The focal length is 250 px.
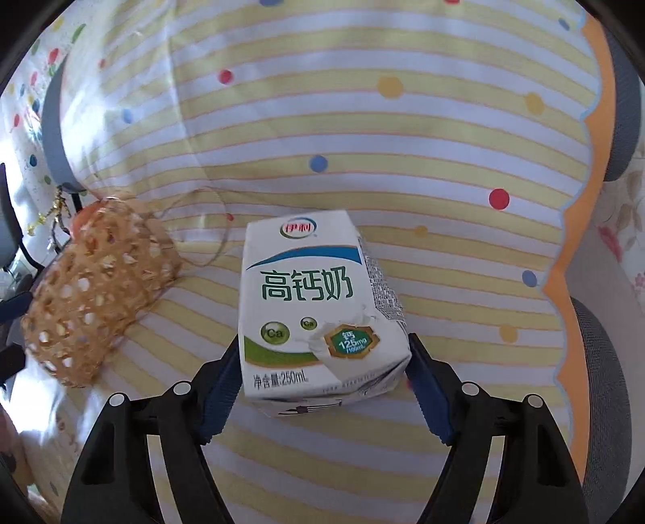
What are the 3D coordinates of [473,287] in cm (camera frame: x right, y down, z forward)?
(10.1, 0.9, 14.8)

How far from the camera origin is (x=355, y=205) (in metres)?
0.16

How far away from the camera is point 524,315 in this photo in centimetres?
12.6

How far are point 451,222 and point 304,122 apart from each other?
0.373ft

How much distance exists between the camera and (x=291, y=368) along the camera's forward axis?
8.8 cm

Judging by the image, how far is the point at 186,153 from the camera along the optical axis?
0.14m

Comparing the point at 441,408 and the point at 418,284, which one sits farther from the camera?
the point at 418,284

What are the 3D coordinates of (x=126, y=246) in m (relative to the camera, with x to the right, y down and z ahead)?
(-0.131, -0.019, 0.124)

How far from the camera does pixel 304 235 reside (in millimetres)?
136

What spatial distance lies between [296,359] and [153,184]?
200 millimetres

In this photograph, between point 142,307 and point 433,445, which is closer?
point 433,445

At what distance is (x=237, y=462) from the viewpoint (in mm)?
92

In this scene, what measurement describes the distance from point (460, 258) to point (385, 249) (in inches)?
2.21

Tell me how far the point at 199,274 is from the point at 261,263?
0.08m

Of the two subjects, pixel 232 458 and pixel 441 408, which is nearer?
pixel 441 408

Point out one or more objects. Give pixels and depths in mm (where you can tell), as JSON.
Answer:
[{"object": "striped cloth", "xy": [363, 132], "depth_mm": 125}, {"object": "white milk carton", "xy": [310, 310], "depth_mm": 105}, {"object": "basket", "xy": [96, 298]}]

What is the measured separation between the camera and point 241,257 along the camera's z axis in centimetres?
18.2

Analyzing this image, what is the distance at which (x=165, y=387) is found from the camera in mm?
115
